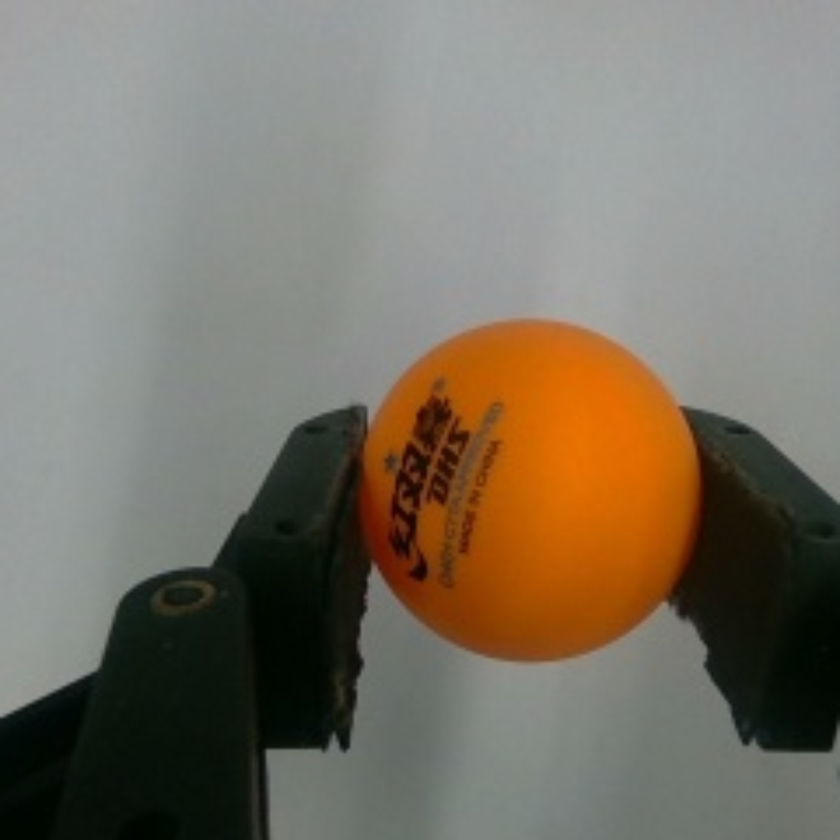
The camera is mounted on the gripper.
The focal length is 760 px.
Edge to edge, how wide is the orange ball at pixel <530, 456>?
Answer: Just about 3.5 cm.
